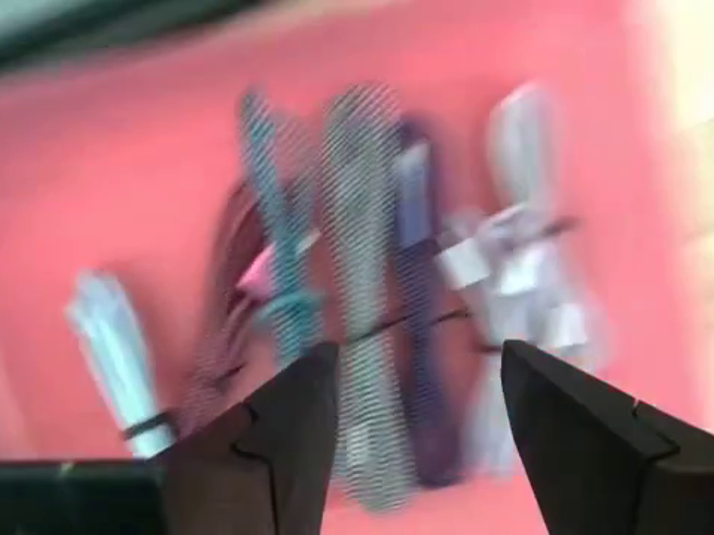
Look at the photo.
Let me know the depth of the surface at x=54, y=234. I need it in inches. About 7.5 inches from the camera.
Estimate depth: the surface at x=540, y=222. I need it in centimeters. It's roughly 18.8 centimeters from the lens.
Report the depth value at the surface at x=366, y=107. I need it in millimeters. I'd say 181 millimeters.
